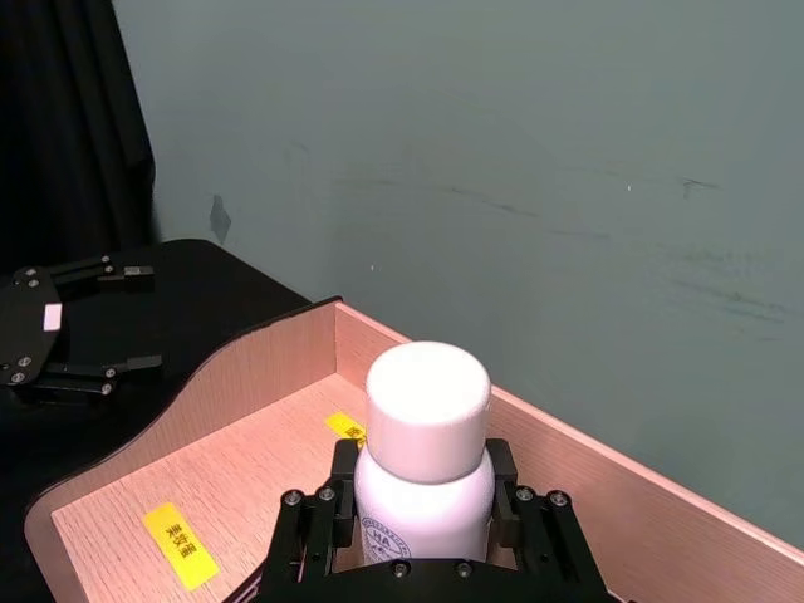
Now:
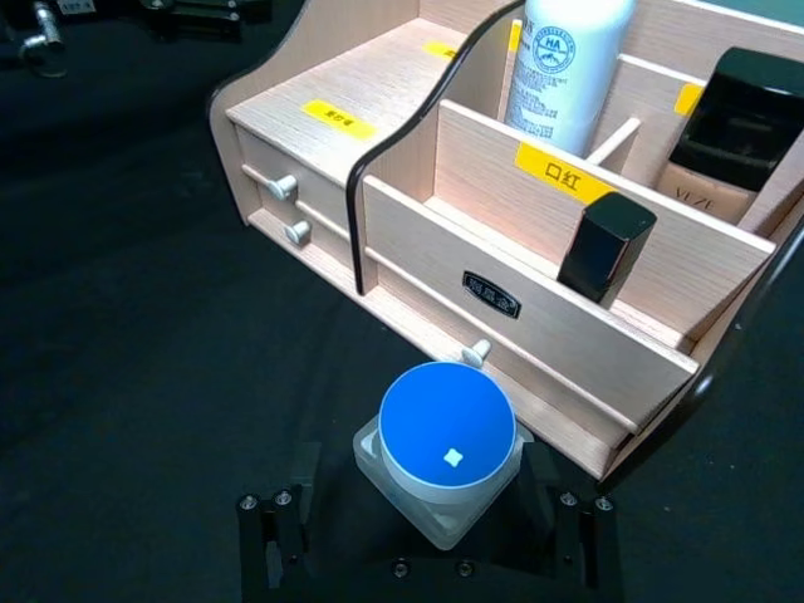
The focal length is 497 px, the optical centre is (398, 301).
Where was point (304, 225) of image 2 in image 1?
out of view
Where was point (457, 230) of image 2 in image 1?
out of view
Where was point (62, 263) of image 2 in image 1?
out of view
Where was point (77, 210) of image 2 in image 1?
out of view
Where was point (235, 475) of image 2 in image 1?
out of view
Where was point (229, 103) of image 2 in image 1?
[58, 504]
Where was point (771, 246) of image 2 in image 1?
out of view
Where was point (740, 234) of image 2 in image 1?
out of view
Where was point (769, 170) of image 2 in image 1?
out of view
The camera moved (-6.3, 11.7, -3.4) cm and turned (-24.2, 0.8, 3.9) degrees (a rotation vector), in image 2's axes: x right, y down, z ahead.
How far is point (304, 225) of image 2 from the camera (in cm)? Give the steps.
In image 1: out of view, so can't triangulate
Estimated depth ≈ 30.6 cm
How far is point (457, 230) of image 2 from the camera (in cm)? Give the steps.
In image 1: out of view, so can't triangulate
Estimated depth ≈ 21.1 cm
